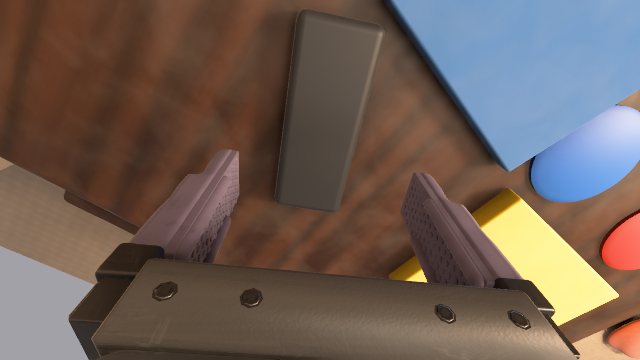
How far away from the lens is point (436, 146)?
27.4cm

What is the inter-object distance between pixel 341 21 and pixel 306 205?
0.168 meters

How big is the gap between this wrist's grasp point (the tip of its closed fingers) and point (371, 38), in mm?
126

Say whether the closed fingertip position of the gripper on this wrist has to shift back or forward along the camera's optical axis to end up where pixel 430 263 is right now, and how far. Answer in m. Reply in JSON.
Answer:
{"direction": "back", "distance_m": 0.034}

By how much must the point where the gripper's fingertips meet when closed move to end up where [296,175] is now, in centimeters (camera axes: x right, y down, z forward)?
(-2.6, -0.6, 11.1)

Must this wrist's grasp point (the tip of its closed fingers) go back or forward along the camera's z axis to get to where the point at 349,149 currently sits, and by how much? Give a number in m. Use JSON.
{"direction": "forward", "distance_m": 0.098}

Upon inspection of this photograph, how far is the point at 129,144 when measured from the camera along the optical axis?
10.67 inches

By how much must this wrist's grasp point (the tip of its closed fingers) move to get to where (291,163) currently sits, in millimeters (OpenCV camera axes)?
(-30, -18, 104)

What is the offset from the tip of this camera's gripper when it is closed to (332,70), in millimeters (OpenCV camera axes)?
(7, -89, 63)

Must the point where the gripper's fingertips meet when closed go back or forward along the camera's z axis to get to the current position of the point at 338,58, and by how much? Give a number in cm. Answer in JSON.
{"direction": "forward", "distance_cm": 5.9}

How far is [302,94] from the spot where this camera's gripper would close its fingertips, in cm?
10.4

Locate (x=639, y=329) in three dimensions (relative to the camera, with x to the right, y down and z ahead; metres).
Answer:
(1.900, 0.889, 1.614)

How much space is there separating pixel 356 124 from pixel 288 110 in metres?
0.061

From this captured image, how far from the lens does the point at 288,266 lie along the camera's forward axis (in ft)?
1.171

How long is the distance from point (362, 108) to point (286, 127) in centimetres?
6.9

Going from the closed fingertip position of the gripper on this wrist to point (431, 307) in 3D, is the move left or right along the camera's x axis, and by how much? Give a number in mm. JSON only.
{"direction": "right", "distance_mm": 23}

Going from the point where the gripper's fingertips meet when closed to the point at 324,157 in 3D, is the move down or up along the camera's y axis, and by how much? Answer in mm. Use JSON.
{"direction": "up", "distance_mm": 23}

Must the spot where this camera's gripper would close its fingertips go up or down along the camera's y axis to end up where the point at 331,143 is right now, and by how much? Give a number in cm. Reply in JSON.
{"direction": "up", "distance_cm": 3.5}

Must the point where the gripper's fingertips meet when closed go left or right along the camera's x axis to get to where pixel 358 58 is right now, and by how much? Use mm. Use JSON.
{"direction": "right", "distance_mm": 28}

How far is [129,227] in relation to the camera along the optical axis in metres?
0.616
